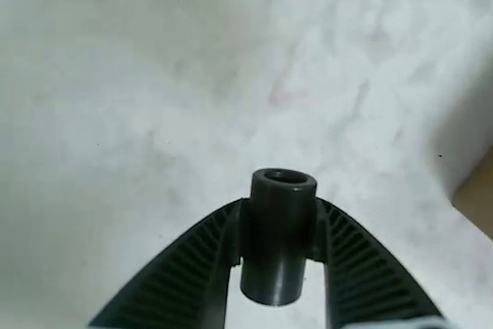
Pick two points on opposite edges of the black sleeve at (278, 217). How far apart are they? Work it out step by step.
Real span ≈ 4.3 cm
Endpoints: (273, 306), (282, 168)
Apparent span = √((282 - 273)² + (306 - 168)²) = 138 px
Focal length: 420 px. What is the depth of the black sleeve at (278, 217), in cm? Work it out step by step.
Depth = focal length × real span / apparent span = 420 × 4.3 / 138 = 13.1 cm
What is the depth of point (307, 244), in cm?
12.7
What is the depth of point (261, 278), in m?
0.125
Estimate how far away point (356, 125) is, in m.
0.183
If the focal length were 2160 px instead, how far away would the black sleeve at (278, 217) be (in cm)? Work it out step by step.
Depth = focal length × real span / apparent span = 2160 × 4.3 / 138 = 67.3 cm
